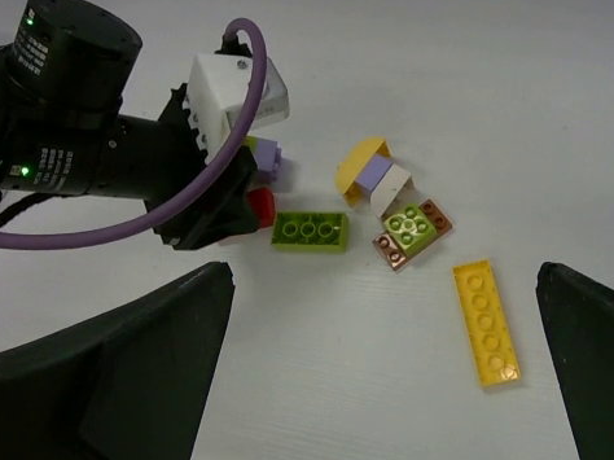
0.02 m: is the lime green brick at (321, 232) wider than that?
yes
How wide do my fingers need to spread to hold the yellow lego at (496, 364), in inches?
1.1 in
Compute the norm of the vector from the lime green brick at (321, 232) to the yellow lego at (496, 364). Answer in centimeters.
17.8 cm
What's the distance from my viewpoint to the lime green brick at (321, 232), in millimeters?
442 mm
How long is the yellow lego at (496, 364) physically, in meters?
0.094 m
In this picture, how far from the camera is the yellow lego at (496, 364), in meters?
0.386 m
